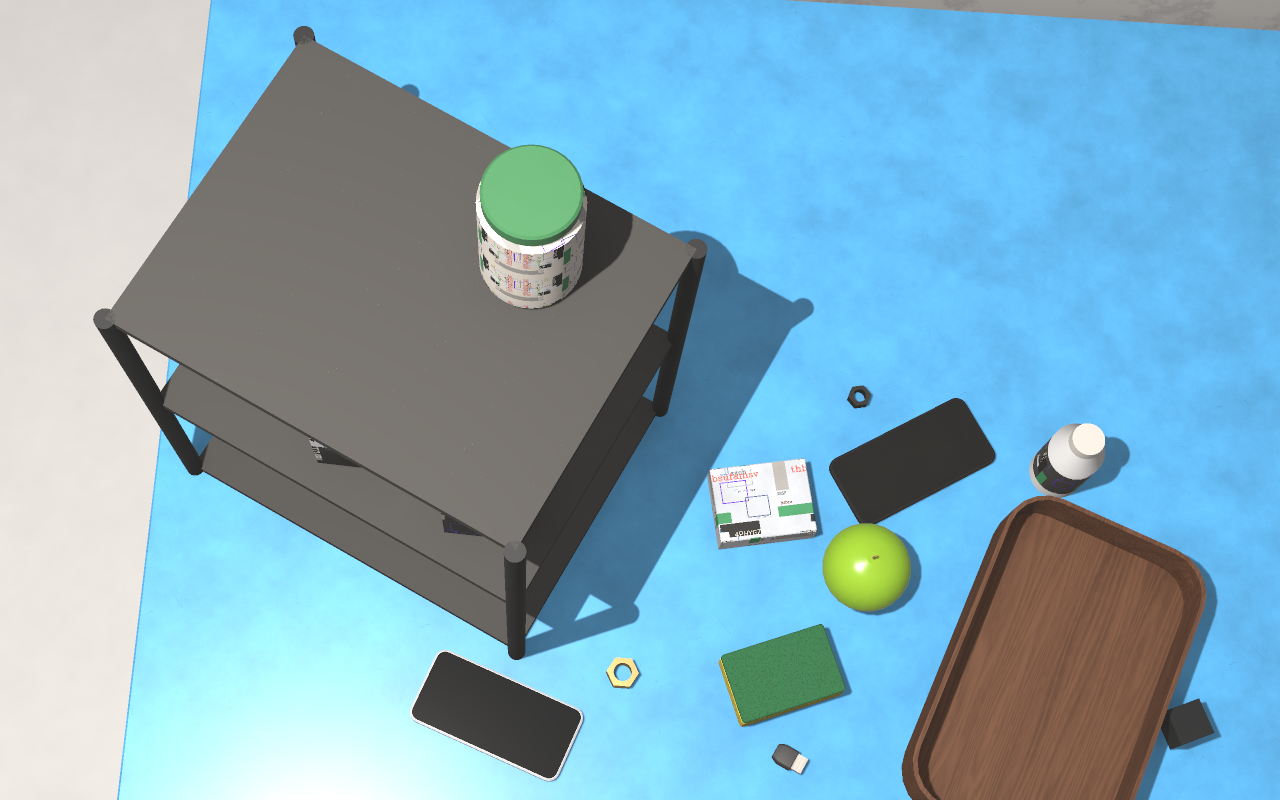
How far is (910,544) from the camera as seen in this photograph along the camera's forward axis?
1.804 m

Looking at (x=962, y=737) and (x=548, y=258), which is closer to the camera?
(x=548, y=258)

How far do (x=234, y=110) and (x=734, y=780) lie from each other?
32.17 inches

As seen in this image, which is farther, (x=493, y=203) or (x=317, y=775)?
(x=317, y=775)

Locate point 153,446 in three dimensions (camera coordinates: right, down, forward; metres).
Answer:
(-0.631, 0.060, 2.474)

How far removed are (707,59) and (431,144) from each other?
56.3 cm

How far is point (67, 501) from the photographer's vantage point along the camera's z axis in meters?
2.446

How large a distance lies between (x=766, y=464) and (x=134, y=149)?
3.974 ft

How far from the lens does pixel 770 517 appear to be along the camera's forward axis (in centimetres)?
177.3

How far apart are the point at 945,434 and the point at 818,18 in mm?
461

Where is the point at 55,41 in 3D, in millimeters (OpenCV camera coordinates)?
(-809, -496, 2639)

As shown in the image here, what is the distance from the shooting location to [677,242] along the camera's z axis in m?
1.441

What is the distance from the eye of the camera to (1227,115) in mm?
1960

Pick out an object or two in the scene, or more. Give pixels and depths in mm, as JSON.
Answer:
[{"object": "phone", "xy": [496, 715], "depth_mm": 1724}, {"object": "nut", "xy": [863, 392], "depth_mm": 1840}]

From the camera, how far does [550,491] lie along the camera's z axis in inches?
54.20

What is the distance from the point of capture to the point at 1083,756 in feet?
5.741

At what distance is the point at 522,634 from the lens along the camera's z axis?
1638 millimetres

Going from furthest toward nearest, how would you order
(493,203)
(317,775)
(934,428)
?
(934,428)
(317,775)
(493,203)
